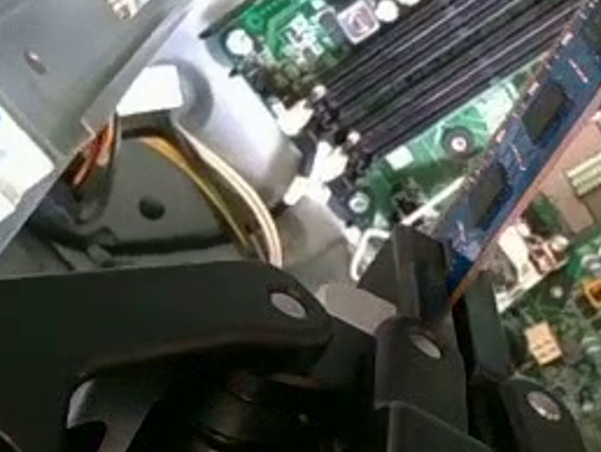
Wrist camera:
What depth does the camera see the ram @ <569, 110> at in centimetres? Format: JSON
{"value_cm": 13.5}
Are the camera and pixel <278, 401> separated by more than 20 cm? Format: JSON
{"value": false}
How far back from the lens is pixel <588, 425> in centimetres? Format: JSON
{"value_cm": 38.7}
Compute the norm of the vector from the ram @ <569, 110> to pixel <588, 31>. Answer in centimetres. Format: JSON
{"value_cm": 1.2}
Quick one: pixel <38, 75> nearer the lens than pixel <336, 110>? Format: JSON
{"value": true}
